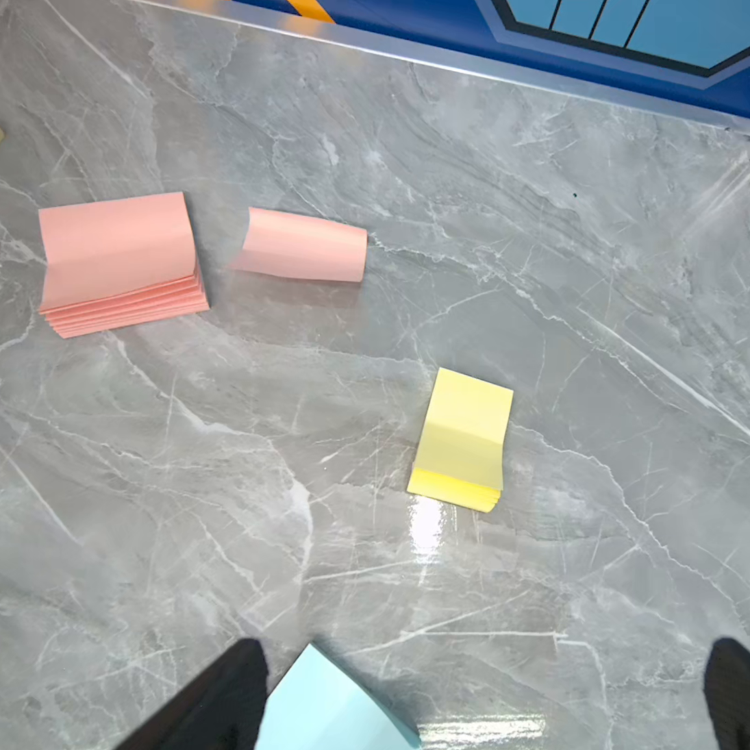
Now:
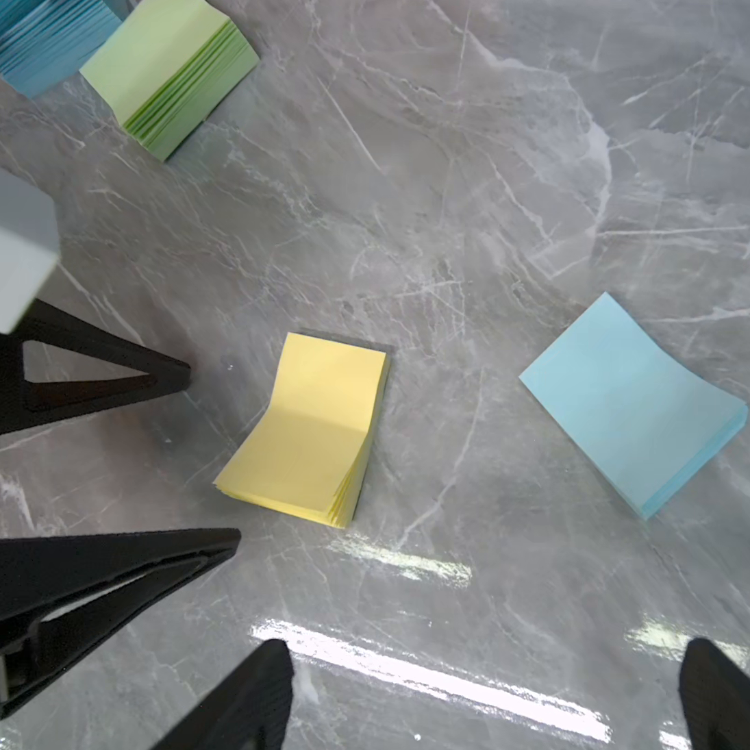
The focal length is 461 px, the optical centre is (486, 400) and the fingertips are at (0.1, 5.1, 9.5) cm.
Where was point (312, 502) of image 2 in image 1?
out of view
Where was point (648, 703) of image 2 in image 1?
out of view
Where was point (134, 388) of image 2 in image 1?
out of view
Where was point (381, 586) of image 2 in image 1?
out of view
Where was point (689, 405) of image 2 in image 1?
[383, 738]
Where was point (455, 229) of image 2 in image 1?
[164, 594]
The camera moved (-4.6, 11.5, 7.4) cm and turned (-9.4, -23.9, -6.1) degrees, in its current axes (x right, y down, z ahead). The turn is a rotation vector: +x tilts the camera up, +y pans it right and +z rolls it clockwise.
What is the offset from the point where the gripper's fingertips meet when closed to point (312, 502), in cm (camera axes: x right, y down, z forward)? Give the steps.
Match in image 1: out of view, so can't triangulate
Depth ~ 19.1 cm
Right of the camera ~ -7.2 cm
Down from the camera ~ 3.9 cm
Offset = (right, down, depth) - fingertips = (-7.2, 3.9, 19.1) - (0.1, 5.1, 9.5) = (-7.3, -1.2, 9.6) cm
Between the fingers? no
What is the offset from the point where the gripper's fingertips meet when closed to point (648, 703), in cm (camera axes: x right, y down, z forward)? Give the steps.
Match in image 1: out of view, so can't triangulate
Depth ~ 18.7 cm
Right of the camera ~ 6.6 cm
Down from the camera ~ 11.5 cm
Offset = (right, down, depth) - fingertips = (6.6, 11.5, 18.7) - (0.1, 5.1, 9.5) = (6.5, 6.4, 9.2) cm
Between the fingers? no
